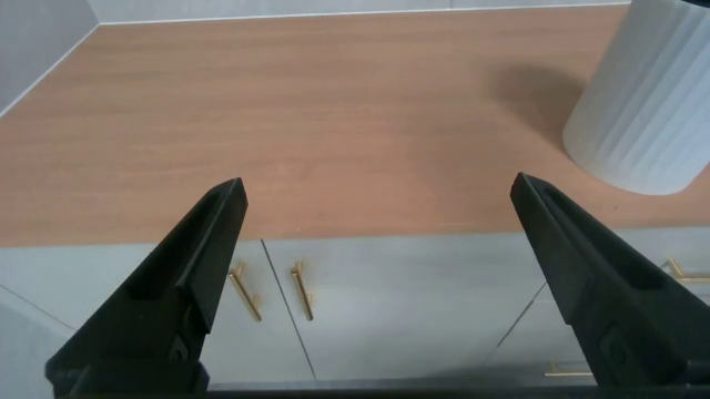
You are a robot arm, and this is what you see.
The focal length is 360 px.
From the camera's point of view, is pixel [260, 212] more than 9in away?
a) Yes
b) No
a
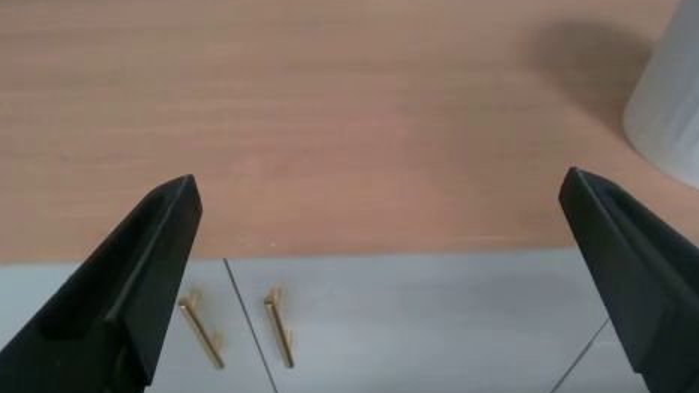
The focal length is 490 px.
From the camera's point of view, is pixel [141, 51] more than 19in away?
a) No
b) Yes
b
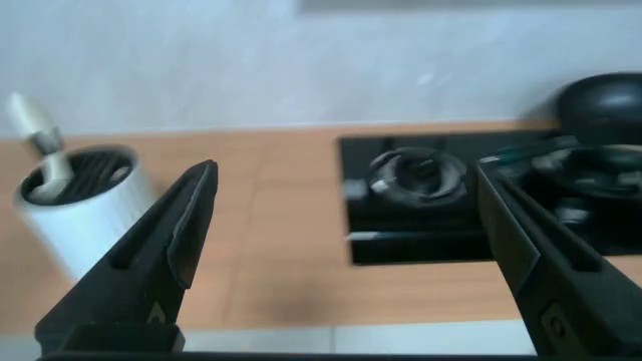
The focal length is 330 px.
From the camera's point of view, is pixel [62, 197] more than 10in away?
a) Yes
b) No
a
